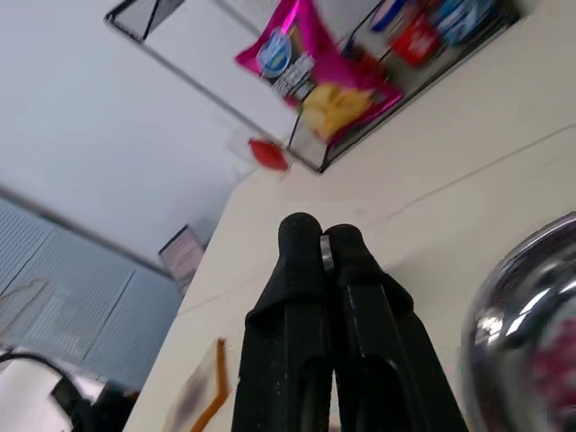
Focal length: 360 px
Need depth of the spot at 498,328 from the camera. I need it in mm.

~185 millimeters

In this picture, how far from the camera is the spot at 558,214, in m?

~0.205 meters

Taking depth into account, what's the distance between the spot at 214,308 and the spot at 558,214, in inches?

~20.6 inches

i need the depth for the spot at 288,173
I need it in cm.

~67.4 centimeters

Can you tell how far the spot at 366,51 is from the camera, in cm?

~50.5 centimeters

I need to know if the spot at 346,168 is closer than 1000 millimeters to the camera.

Yep

